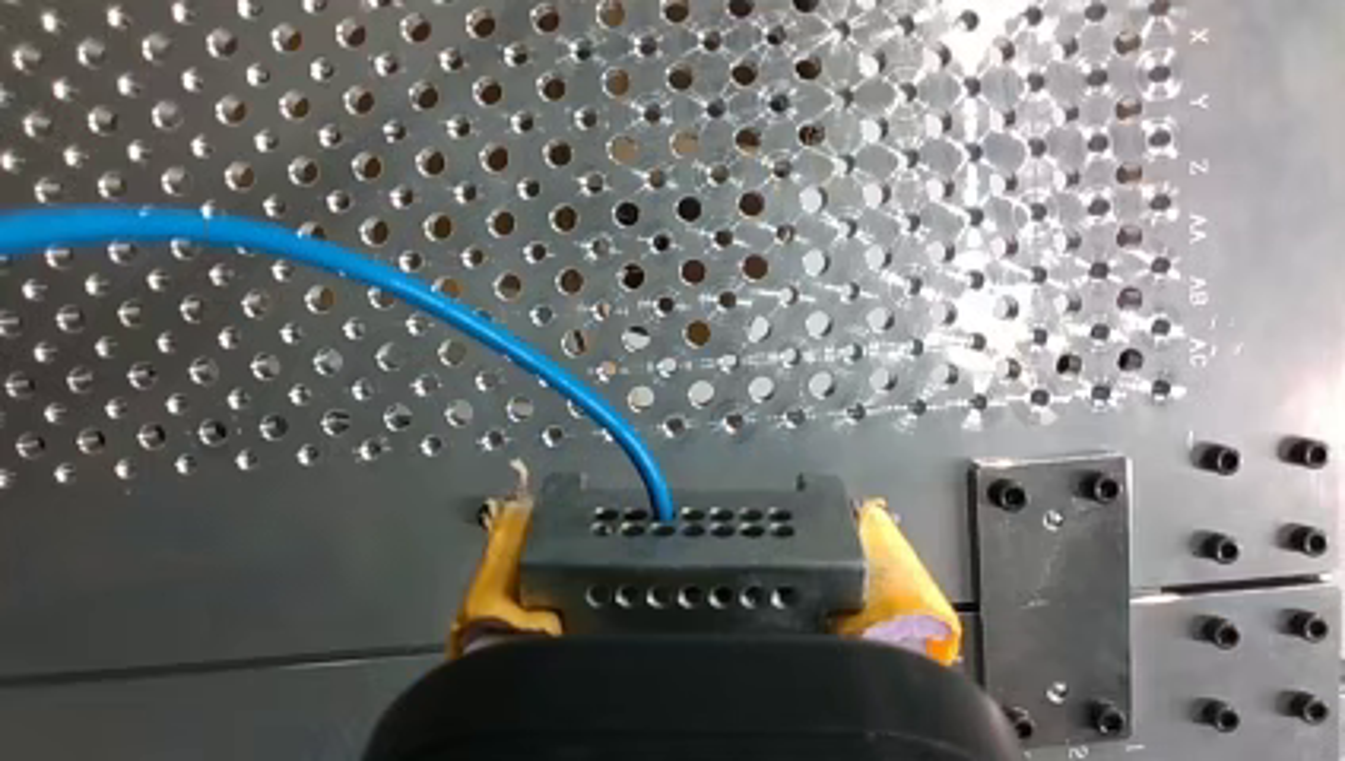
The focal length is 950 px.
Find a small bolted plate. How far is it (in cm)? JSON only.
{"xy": [1048, 502], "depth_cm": 31.5}
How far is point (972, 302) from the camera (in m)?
0.31
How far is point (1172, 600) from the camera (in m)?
0.32
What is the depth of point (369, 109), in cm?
30.4
